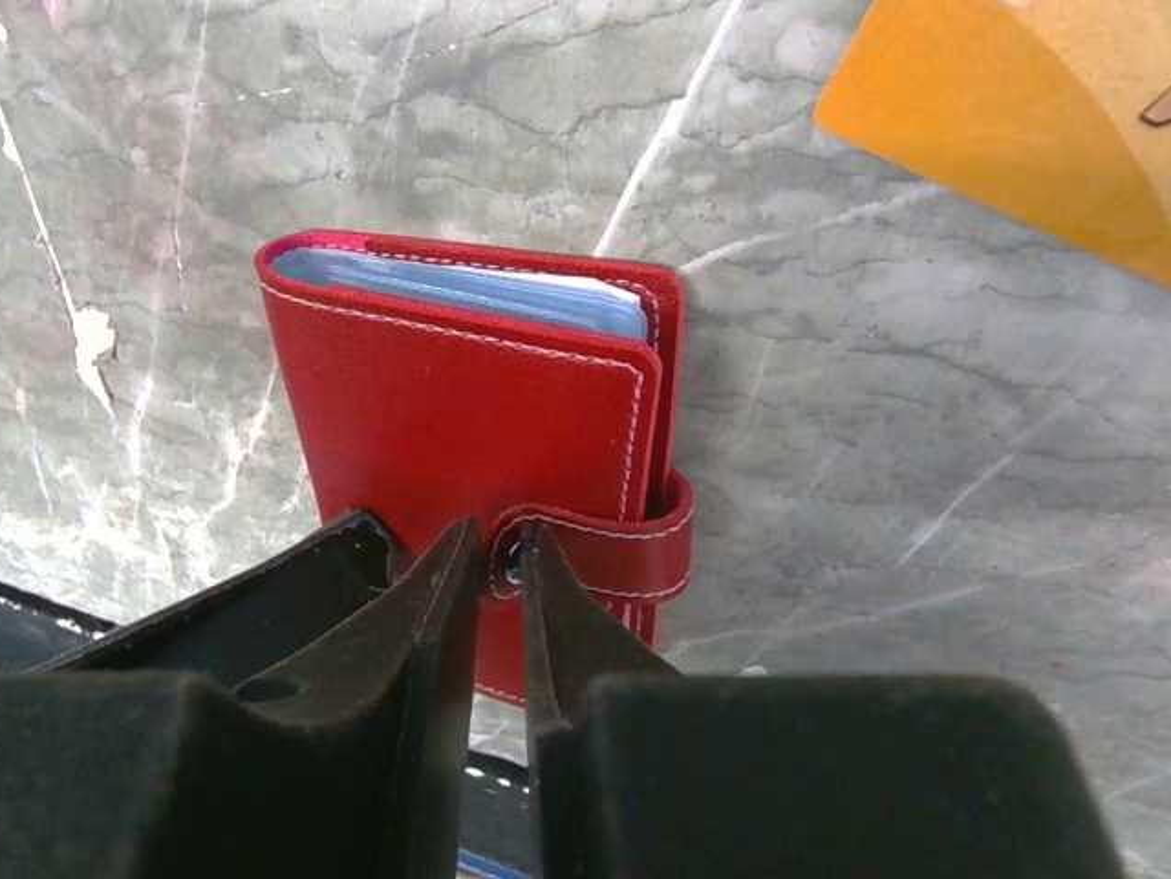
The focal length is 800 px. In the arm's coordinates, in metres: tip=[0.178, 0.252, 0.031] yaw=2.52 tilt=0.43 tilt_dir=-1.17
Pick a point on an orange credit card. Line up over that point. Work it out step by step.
Orange credit card: at (1093, 110)
Where the gripper would land: (540, 463)
Gap right in the picture ≈ 0.072 m
Gap up in the picture ≈ 0.078 m
Picture right, in the arm's axes = (cos(yaw), sin(yaw)) = (cos(2.52), sin(2.52)) = (-0.813, 0.582)
Picture up, in the arm's axes = (-sin(yaw), cos(yaw)) = (-0.582, -0.813)
Move = gap right × picture right + gap up × picture up = 0.072 × (-0.813, 0.582) + 0.078 × (-0.582, -0.813) = (-0.104, -0.022) m
Goal = tip + move = (0.178, 0.252) + (-0.104, -0.022) = (0.074, 0.230) m
Distance to move = √((-0.104)² + (-0.022)²) = 0.106 m
Lined up already (within 0.02 m)? 0.106 ≥ 0.02, so no
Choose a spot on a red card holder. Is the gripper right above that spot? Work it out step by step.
Red card holder: at (489, 416)
Where the gripper would land: (540, 463)
Gap right in the picture ≈ -0.002 m
Gap up in the picture ≈ 0.024 m
Picture right, in the arm's axes = (cos(yaw), sin(yaw)) = (cos(2.52), sin(2.52)) = (-0.813, 0.582)
Picture up, in the arm's axes = (-sin(yaw), cos(yaw)) = (-0.582, -0.813)
Move = gap right × picture right + gap up × picture up = -0.002 × (-0.813, 0.582) + 0.024 × (-0.582, -0.813) = (-0.012, -0.021) m
Goal = tip + move = (0.178, 0.252) + (-0.012, -0.021) = (0.166, 0.231) m
Distance to move = √((-0.012)² + (-0.021)²) = 0.024 m
Lined up (within 0.02 m)? 0.024 ≥ 0.02, so no
